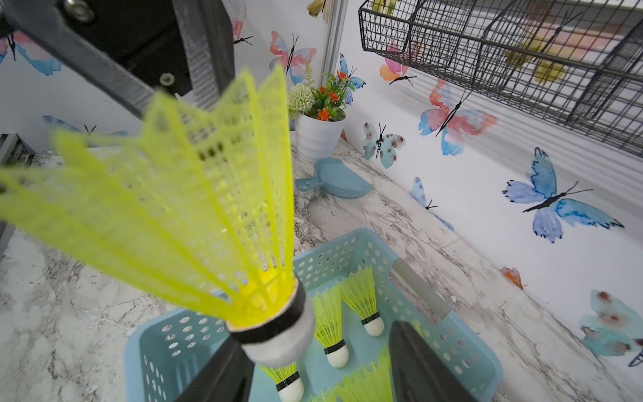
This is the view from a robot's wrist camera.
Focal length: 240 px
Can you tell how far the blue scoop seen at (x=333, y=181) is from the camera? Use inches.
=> 22.6 inches
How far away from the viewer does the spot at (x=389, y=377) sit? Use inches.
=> 10.4 inches
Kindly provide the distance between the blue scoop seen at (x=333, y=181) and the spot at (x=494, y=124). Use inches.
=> 12.7 inches
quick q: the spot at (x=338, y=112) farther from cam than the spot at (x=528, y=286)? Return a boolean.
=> True
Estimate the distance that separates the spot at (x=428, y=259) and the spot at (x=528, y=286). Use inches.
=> 6.9 inches
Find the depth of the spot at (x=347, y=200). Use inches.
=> 21.3 inches
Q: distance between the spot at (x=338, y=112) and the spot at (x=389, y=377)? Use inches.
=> 19.8 inches
